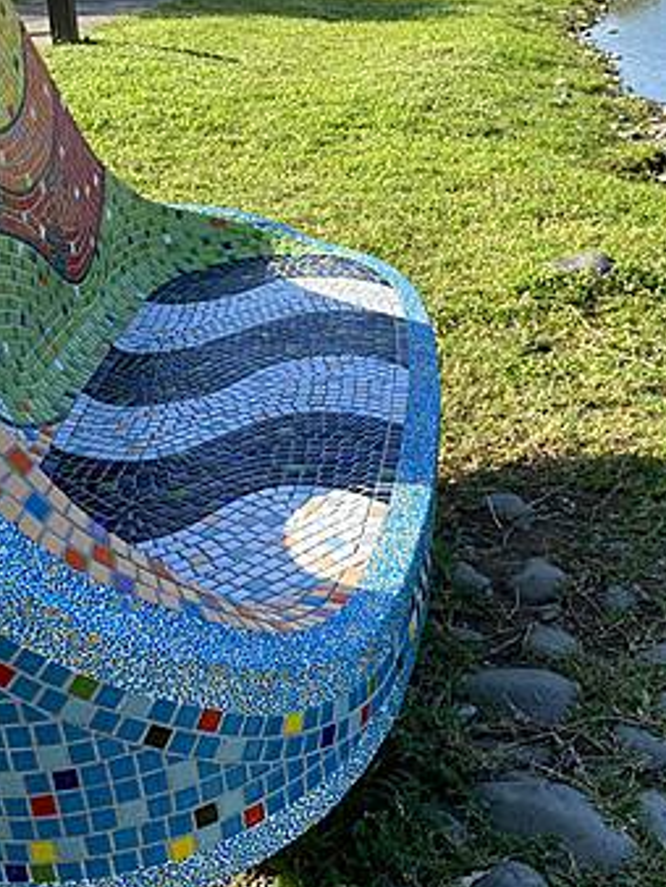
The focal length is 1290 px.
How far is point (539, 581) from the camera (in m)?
3.328
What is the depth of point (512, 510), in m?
3.725
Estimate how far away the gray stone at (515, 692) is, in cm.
286.5
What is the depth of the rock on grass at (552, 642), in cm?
307.0
